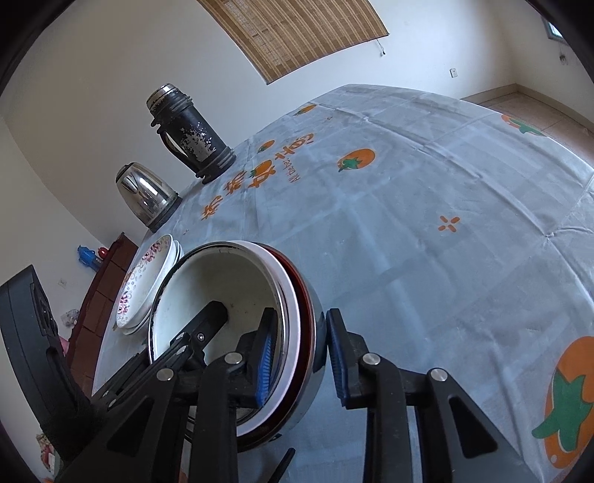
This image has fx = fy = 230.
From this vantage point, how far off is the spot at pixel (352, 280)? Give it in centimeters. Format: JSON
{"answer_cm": 17.2}

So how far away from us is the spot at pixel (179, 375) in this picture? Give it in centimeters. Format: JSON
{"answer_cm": 7.0}

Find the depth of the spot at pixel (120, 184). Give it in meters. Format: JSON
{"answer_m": 0.541}

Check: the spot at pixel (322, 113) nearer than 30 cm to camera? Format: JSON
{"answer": false}

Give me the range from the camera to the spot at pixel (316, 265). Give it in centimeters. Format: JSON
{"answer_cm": 20.1}

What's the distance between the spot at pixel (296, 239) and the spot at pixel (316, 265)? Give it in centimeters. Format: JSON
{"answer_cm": 4.9}

